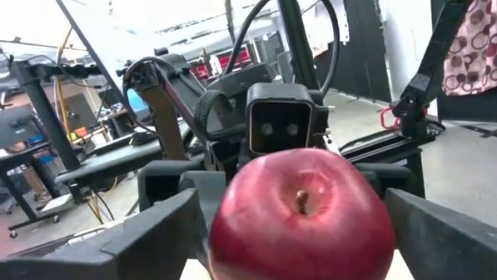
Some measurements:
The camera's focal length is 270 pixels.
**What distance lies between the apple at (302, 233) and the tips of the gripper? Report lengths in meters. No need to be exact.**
0.03 meters

